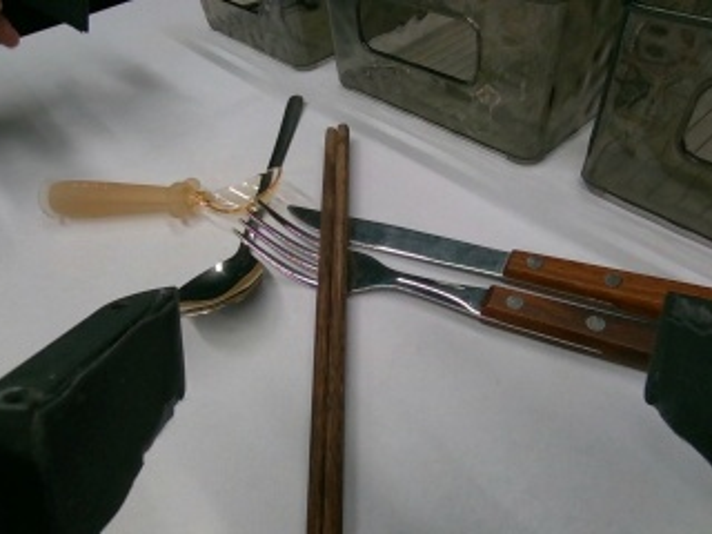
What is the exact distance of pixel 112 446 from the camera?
0.228 ft

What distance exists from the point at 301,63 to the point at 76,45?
24.4 cm

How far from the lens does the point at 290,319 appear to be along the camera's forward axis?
18.8 centimetres

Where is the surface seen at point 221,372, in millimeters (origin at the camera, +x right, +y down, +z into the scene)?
(-49, 38, 176)

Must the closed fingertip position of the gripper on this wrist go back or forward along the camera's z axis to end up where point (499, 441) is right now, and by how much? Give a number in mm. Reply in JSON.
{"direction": "forward", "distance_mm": 32}

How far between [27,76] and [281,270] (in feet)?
1.144

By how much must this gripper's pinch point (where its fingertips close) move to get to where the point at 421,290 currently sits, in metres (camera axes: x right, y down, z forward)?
(0.014, 0.000, 0.071)

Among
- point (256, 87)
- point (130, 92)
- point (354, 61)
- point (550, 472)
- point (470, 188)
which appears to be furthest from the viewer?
point (130, 92)

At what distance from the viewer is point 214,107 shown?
317 mm

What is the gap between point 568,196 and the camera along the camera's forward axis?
0.694 ft

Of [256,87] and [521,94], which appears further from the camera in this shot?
[256,87]

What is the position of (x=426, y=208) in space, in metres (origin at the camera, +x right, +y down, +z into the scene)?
(0.032, -0.027, 0.220)

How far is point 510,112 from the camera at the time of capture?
21.9 centimetres

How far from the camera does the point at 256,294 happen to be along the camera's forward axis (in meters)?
0.199

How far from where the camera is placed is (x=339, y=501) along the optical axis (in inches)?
5.42

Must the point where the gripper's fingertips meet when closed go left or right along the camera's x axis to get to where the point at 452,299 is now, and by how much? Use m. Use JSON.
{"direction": "right", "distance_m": 0.025}

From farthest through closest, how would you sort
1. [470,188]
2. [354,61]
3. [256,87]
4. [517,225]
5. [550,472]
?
[256,87]
[354,61]
[470,188]
[517,225]
[550,472]

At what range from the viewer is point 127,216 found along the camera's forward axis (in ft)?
0.816

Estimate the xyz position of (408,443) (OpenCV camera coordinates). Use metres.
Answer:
(0.016, 0.055, 0.148)

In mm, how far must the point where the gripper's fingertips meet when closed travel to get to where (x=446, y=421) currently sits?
59

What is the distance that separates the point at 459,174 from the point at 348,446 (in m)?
0.140

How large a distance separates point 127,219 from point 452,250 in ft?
0.542

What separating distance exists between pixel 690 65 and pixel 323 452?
171 millimetres

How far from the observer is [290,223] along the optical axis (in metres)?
0.223

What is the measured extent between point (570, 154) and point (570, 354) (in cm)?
11.4

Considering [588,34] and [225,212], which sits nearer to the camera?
[588,34]

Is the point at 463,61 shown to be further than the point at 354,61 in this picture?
Yes
